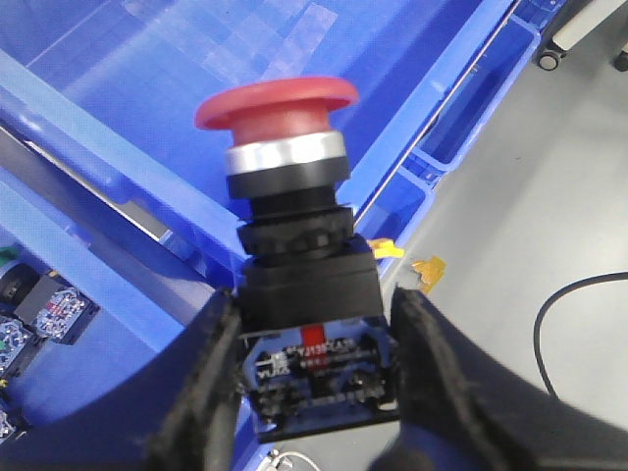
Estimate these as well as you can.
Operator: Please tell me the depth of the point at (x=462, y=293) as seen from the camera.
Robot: Around 121.8cm.
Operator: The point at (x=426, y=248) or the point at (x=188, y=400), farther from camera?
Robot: The point at (x=426, y=248).
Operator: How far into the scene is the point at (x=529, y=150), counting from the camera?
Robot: Around 139.7cm.
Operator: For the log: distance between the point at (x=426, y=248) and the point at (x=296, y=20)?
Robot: Around 88.6cm.
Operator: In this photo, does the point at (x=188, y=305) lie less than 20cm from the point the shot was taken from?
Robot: Nope.
